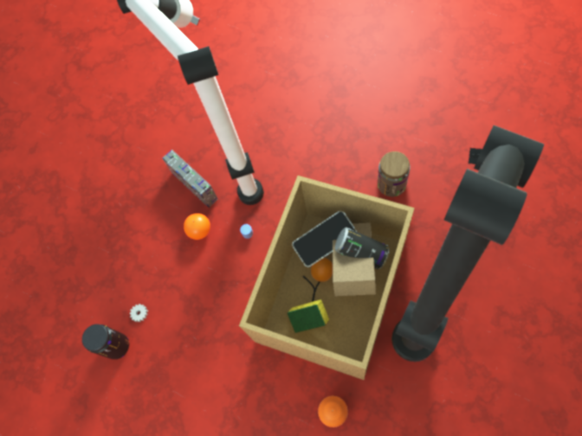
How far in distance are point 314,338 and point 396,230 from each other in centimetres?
35.8

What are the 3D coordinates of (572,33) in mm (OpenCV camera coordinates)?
(895, -587, 1716)

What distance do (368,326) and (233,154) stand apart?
567 millimetres

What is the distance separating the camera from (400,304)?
144.9 centimetres

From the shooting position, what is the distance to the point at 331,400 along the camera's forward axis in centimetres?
132.1

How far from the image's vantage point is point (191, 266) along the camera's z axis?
5.094 feet

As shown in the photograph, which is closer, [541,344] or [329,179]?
[541,344]

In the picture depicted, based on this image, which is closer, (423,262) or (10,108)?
(423,262)

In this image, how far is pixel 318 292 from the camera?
1.482m

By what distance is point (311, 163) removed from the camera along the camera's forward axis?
163.6cm

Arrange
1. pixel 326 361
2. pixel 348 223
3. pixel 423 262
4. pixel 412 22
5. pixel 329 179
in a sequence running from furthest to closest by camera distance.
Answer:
pixel 412 22 → pixel 329 179 → pixel 423 262 → pixel 348 223 → pixel 326 361

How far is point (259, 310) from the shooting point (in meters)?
1.348

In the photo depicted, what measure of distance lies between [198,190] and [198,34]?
64.7 centimetres

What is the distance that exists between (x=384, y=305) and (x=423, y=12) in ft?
3.536

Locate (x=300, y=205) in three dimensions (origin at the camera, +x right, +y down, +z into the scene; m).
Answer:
(0.024, -0.033, 1.451)

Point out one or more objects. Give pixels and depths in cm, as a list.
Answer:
- phone (321, 239): 139.9 cm
- can (361, 247): 132.4 cm
- box (190, 178): 155.2 cm
- gear (141, 315): 150.2 cm

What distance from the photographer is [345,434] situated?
1.342 m

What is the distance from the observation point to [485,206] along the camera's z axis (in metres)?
0.767
